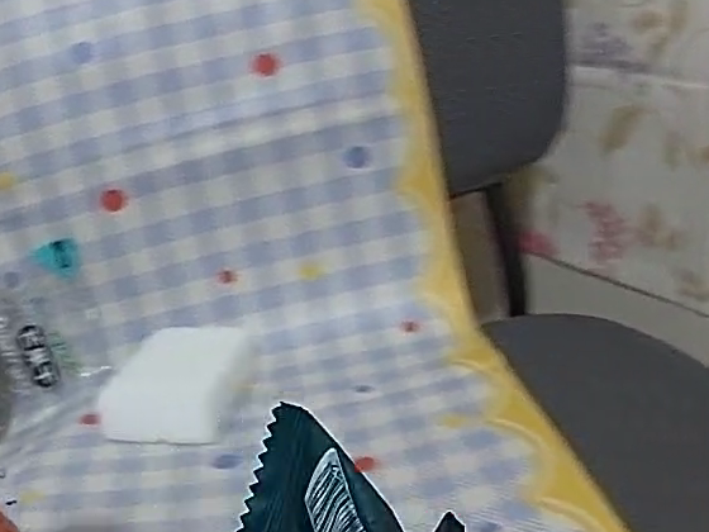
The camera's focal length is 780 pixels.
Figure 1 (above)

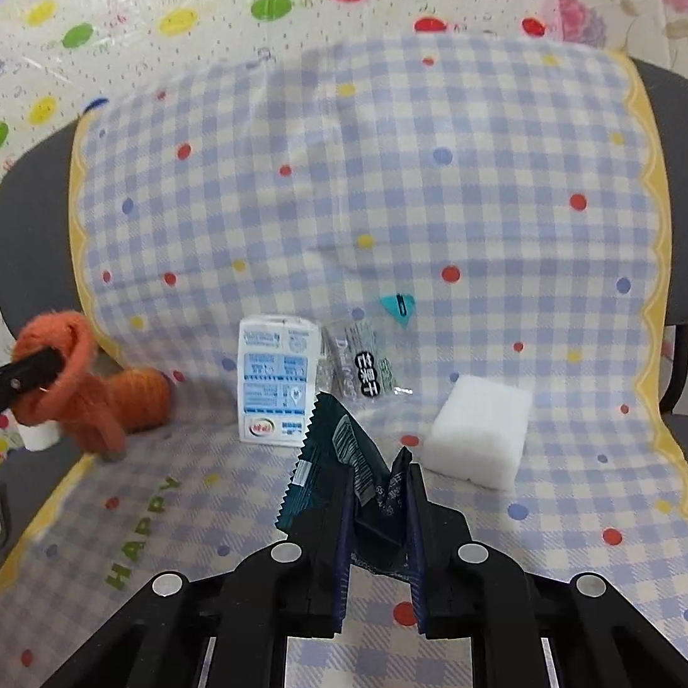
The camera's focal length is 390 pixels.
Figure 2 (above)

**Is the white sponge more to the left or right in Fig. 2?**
right

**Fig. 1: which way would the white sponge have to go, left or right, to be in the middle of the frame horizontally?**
right

